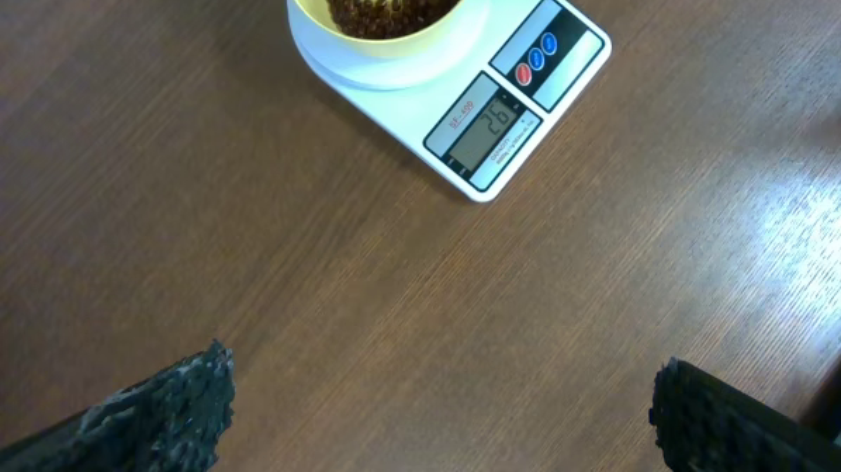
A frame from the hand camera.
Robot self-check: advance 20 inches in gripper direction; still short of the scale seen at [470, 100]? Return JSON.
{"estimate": false}
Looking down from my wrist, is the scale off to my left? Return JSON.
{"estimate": false}
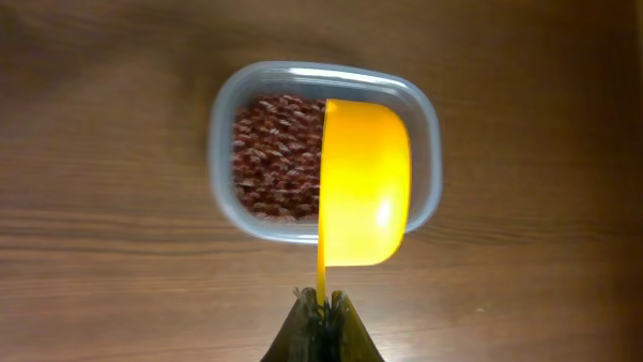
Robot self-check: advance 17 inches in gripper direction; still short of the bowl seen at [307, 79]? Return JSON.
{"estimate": false}
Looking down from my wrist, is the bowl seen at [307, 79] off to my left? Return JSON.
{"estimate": true}
